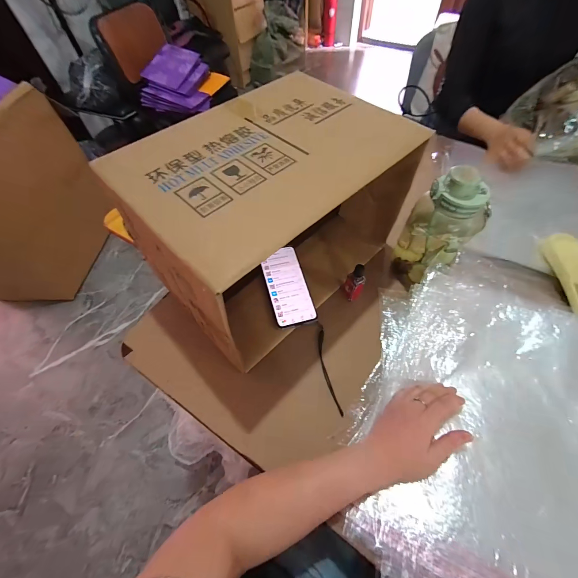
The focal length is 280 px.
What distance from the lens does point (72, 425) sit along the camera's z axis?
1.062m

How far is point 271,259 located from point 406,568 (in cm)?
46.4

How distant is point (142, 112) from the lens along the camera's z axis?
154.2cm

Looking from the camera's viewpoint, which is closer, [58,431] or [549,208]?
[549,208]

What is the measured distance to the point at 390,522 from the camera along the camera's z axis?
0.340 m

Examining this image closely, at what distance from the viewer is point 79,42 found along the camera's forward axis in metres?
1.644

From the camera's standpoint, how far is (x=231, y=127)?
1.354 ft

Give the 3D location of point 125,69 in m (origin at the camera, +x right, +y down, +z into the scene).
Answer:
(-0.808, -1.088, 1.391)

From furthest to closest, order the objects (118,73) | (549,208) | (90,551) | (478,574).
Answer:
(118,73), (90,551), (549,208), (478,574)

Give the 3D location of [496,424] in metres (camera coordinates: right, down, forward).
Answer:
(0.287, 0.188, 0.390)

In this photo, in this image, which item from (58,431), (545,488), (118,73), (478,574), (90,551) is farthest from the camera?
(118,73)

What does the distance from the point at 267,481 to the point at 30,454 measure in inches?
45.79

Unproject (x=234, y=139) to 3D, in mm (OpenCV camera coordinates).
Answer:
(-77, -210, 396)

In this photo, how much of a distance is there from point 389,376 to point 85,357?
1295mm

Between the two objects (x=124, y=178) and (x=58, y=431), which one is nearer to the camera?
(x=124, y=178)

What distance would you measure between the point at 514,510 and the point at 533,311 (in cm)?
28.6

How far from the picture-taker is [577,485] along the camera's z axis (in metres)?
0.342

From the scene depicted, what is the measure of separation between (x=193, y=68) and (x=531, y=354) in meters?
1.907

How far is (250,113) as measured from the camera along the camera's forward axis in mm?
431

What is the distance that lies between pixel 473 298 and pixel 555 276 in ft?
0.722

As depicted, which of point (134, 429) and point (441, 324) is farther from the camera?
point (134, 429)

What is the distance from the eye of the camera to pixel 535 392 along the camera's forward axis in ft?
1.332

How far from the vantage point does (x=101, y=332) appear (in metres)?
1.279
